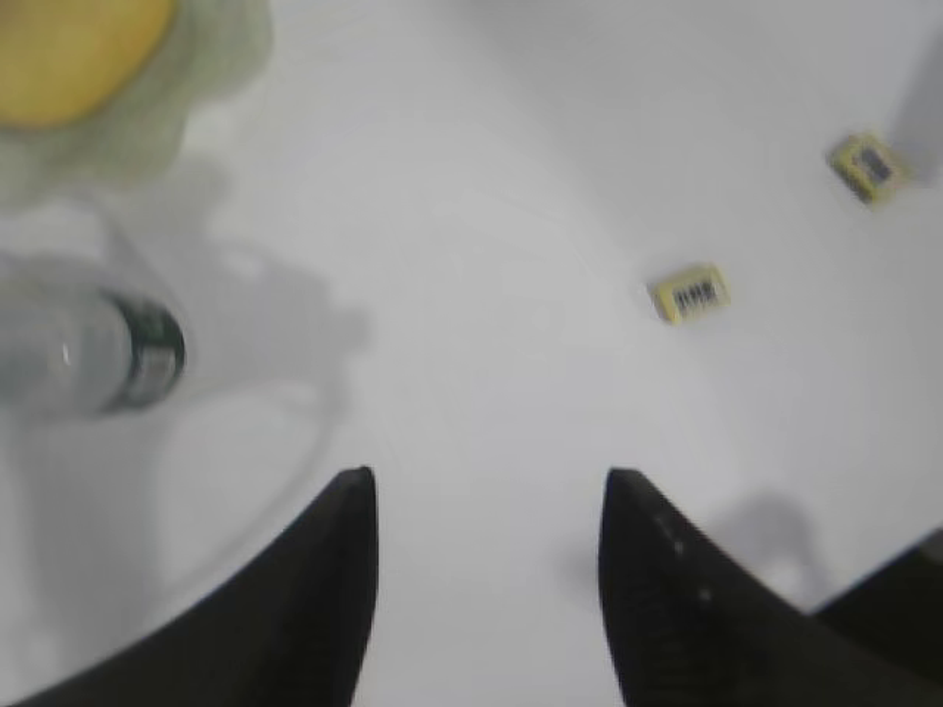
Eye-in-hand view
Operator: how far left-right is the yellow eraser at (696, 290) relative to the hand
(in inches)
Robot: 4.3 inches to the right
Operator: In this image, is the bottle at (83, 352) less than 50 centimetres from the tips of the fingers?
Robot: yes
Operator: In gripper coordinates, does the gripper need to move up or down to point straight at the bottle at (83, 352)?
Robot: down
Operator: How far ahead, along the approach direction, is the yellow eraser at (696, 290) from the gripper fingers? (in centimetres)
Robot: 24.6 centimetres
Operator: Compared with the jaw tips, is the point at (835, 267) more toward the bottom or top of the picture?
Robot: top
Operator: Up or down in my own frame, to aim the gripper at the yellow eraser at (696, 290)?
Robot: down
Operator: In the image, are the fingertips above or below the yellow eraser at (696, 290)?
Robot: below
